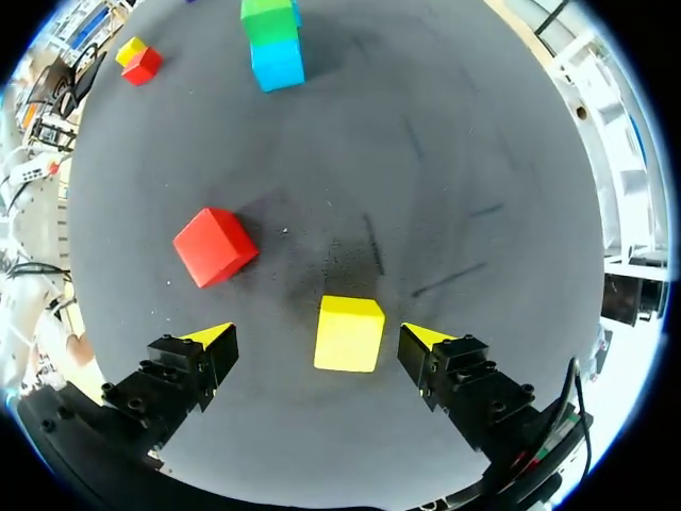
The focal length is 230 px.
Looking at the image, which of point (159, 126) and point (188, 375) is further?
point (159, 126)

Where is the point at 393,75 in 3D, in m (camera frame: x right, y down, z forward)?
(0.047, -0.124, 0.120)

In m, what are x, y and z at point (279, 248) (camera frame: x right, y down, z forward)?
(-0.027, 0.000, 0.126)

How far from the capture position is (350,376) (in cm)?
12.7

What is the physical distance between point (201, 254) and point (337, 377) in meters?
0.11

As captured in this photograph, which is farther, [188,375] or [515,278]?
[515,278]

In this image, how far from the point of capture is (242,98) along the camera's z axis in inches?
4.92

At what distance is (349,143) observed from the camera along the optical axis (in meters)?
0.12

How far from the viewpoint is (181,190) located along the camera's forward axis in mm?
128

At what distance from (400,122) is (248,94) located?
106 mm

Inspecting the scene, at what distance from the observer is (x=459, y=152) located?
120 mm

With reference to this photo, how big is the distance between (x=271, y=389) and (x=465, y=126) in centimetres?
22.7

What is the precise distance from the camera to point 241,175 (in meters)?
0.13

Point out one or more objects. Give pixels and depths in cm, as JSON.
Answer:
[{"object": "loose yellow cube", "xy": [350, 333], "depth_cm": 9.4}, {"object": "red cube", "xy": [215, 245], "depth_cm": 9.7}]

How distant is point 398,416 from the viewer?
12.7 cm

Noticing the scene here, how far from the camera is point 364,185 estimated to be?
0.12 metres

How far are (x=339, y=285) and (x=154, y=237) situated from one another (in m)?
0.14
